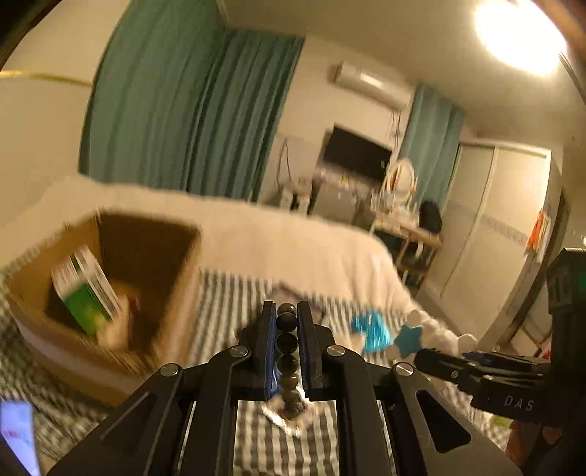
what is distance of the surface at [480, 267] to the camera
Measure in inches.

60.9 in

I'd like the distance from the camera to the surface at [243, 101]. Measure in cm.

182.3 cm

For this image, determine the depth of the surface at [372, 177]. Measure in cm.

219.8 cm

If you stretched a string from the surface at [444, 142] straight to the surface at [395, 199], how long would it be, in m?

1.047 m

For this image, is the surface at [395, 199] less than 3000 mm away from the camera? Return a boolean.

true

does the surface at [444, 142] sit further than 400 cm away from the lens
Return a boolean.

false

